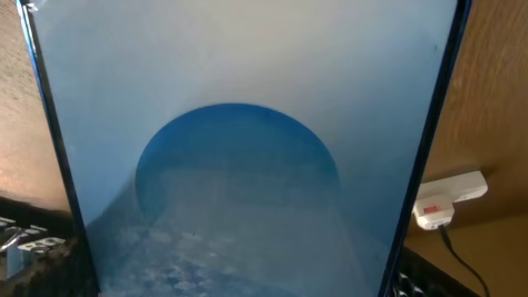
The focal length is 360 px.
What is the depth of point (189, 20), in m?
0.063
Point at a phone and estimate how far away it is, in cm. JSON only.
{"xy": [243, 56], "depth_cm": 6.6}
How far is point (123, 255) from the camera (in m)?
0.088
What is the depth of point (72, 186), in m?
0.079
